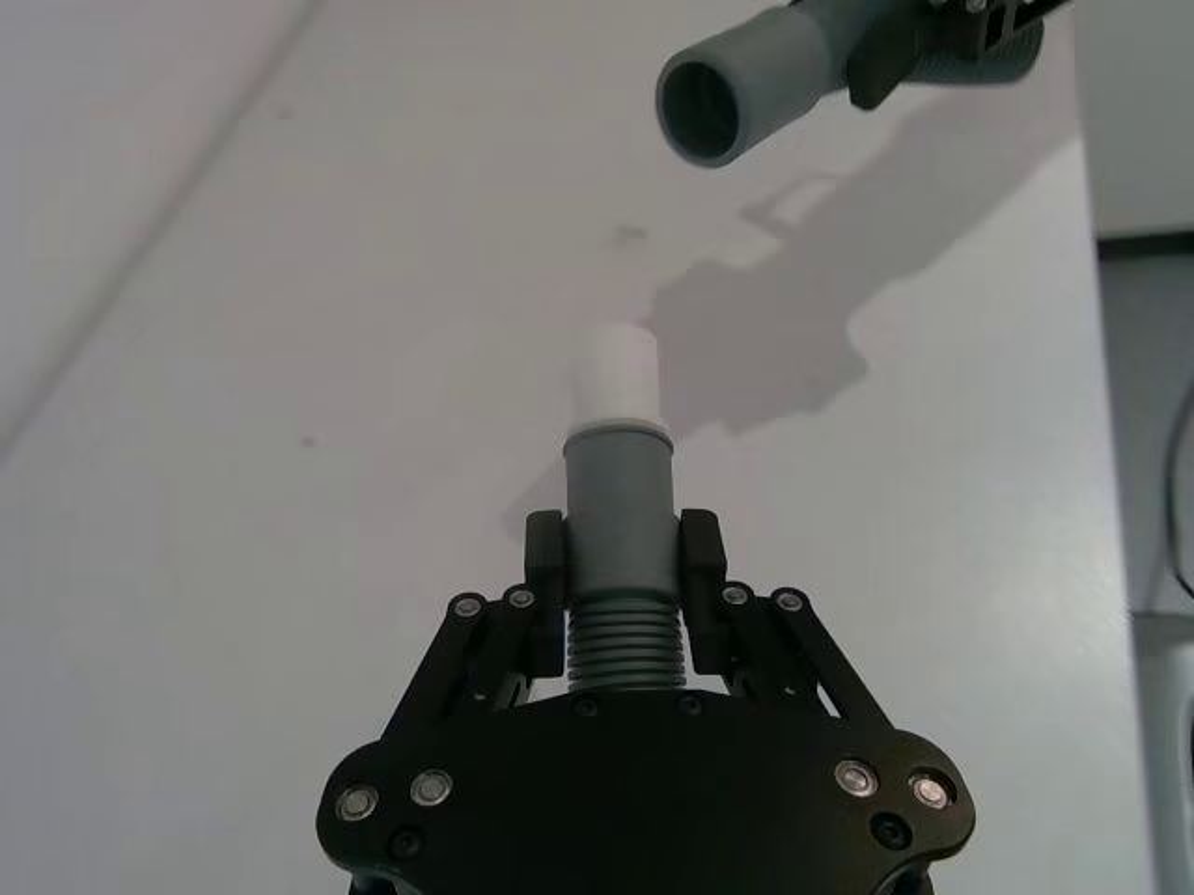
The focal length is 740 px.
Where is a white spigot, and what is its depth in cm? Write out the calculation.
Pixel: (614, 379)
Endpoints: (578, 378), (658, 377)
Size in the image = √((658 - 578)² + (378 - 377)²) = 80 px
Physical size ≈ 2.0 cm
Depth = focal length · physical size / size in the image = 740 · 2.0 / 80 = 18.5 cm
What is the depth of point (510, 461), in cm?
32.6
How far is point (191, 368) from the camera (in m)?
0.40
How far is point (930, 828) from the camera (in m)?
0.10
